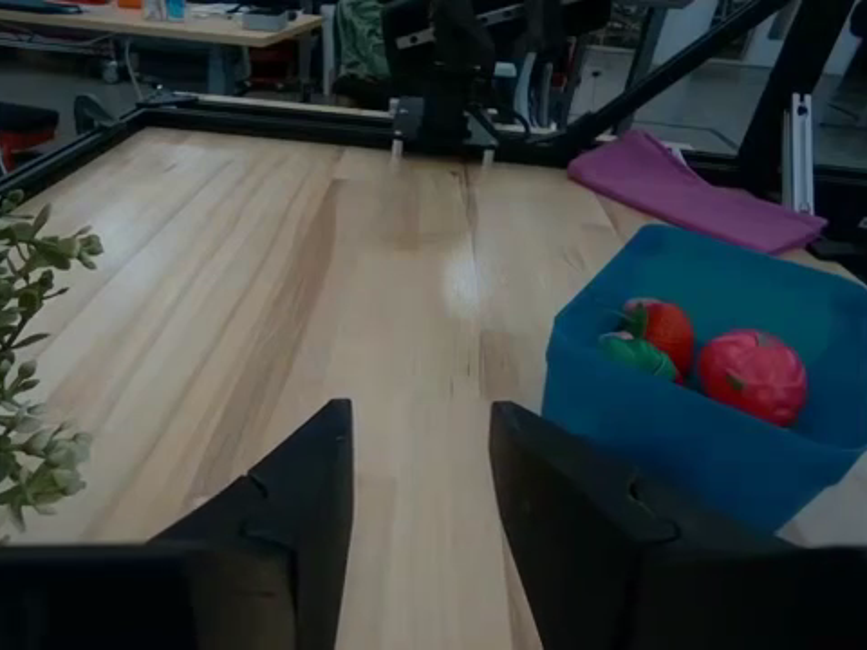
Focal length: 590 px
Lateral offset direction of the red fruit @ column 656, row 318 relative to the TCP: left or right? right
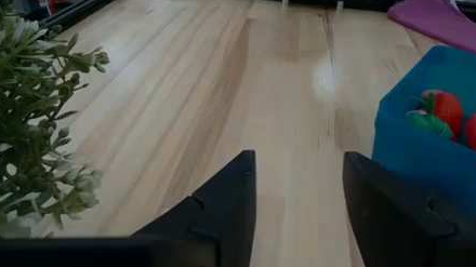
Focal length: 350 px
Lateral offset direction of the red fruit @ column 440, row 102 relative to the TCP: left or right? right
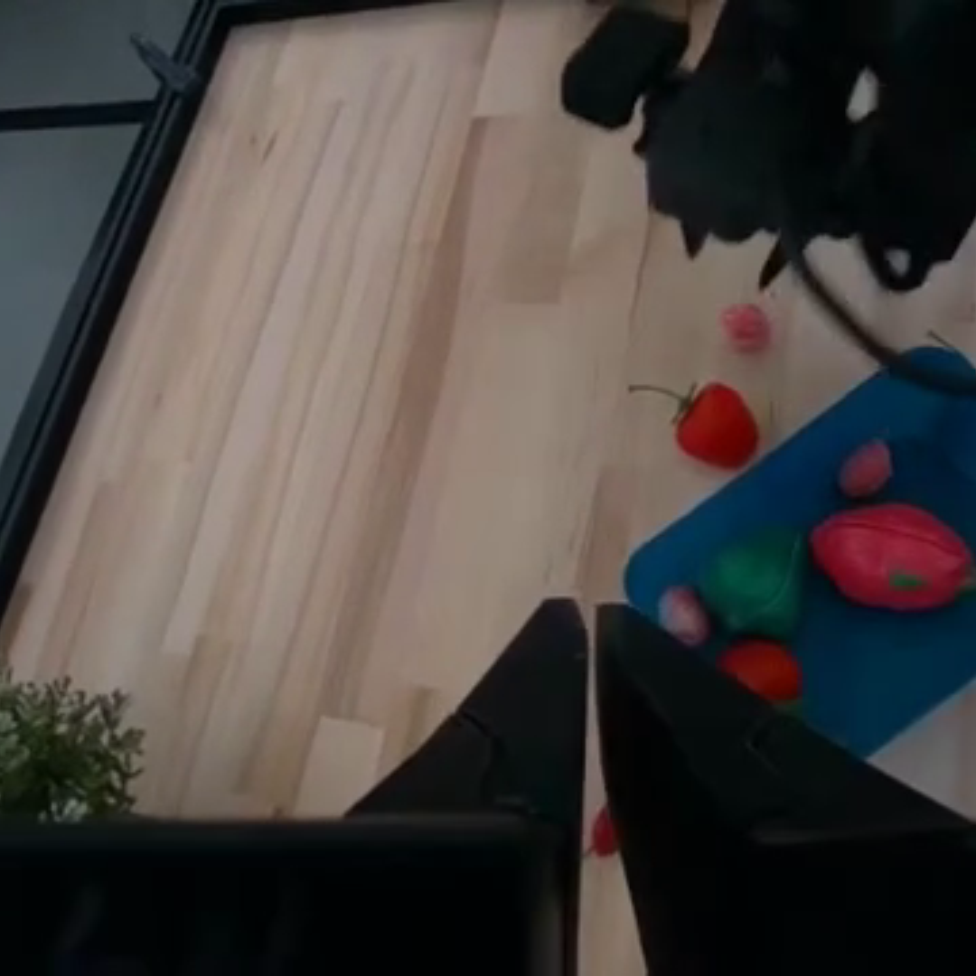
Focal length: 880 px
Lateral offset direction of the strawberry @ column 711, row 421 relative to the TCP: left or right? right
